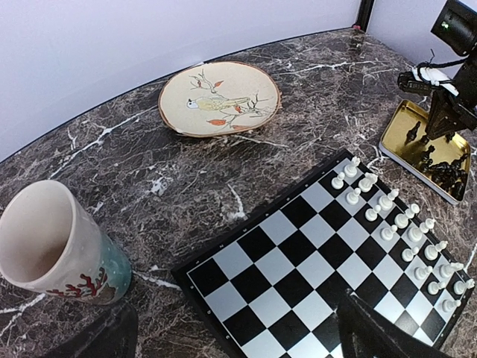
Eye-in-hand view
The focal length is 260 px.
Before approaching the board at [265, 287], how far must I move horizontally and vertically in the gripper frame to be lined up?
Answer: Right by 1.2 in / down by 4.4 in
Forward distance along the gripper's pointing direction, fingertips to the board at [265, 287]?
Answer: 4.6 in
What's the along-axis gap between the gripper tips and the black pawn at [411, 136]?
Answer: 12.0 in
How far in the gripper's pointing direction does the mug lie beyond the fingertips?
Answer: 3.7 in
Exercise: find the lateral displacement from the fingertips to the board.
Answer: Right by 1.2 in
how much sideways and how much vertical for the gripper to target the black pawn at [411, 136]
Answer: Right by 12.1 in / up by 0.3 in
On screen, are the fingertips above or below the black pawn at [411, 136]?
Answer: Below
